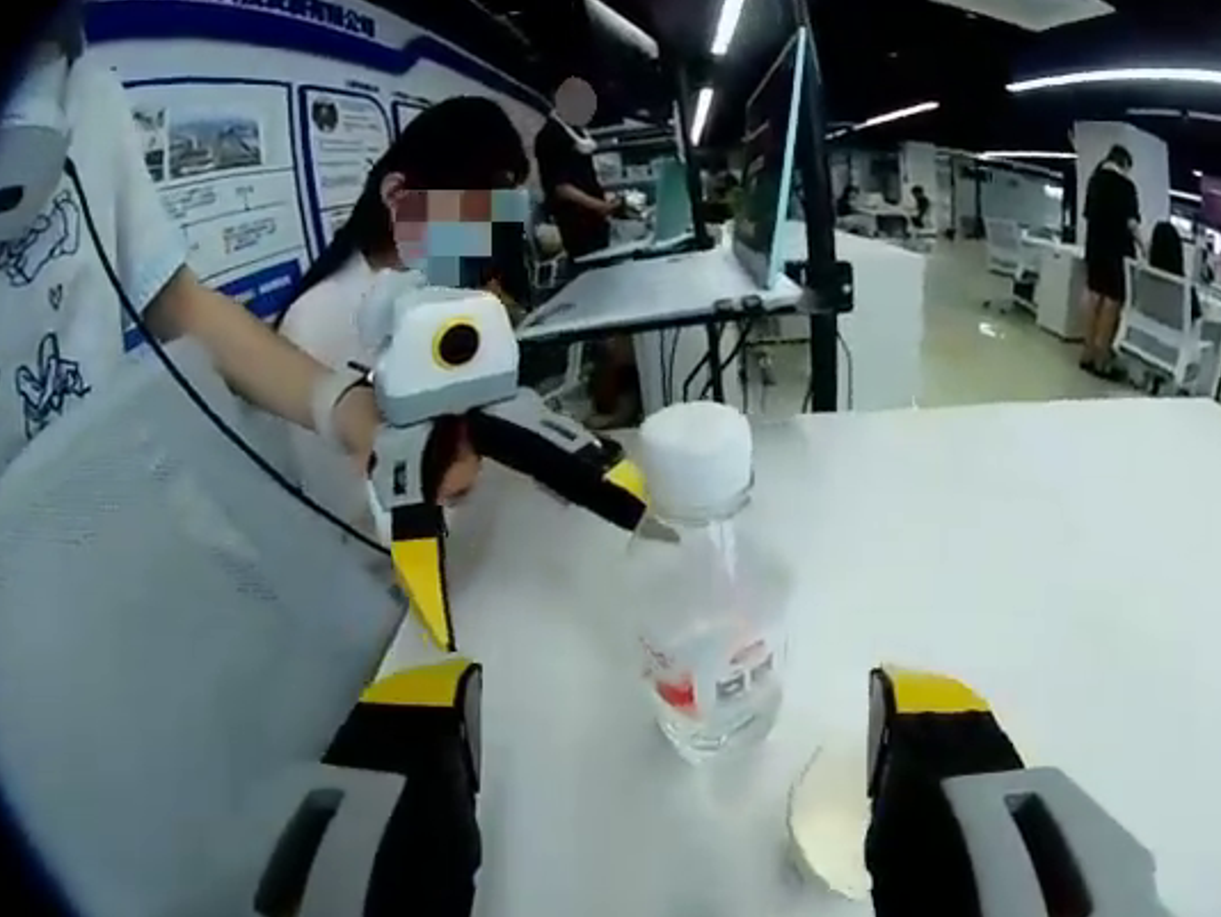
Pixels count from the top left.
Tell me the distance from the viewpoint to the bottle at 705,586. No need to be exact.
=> Close to 14 centimetres.
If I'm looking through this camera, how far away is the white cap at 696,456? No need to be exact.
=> About 12 centimetres from the camera.
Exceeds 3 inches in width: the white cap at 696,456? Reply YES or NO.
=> NO
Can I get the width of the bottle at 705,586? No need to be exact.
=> That'd be about 5 centimetres.
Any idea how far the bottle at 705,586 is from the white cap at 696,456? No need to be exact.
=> Approximately 4 centimetres.
